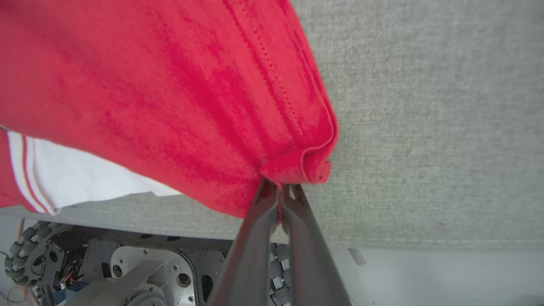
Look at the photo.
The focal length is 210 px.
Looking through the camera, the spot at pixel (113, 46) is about 10 cm away.
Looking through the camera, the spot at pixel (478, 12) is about 8 cm away.
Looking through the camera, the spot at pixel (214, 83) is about 10 cm away.
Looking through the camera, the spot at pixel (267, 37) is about 9 cm away.
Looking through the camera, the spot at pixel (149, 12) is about 9 cm away.
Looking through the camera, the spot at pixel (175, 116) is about 11 cm away.
